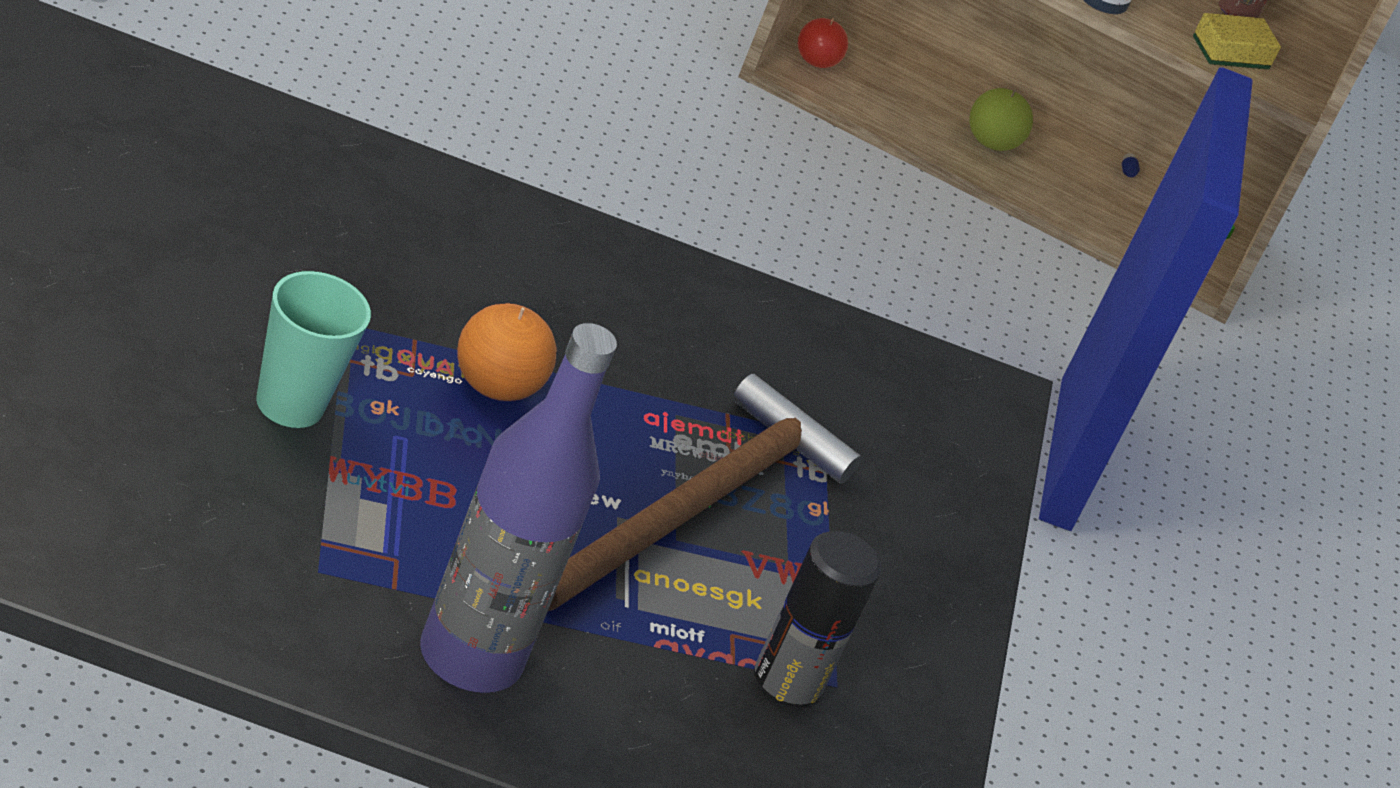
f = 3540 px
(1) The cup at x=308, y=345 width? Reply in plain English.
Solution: It measures about 0.06 m.
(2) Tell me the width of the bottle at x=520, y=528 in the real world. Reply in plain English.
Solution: Looks like 0.07 m.
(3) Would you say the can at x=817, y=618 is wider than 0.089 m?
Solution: no
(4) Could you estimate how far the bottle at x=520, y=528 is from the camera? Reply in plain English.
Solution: Close to 2.37 m.
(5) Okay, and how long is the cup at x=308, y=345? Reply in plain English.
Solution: Somewhere around 0.11 m.
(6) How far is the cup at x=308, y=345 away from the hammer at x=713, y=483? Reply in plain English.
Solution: Looks like 0.33 m.
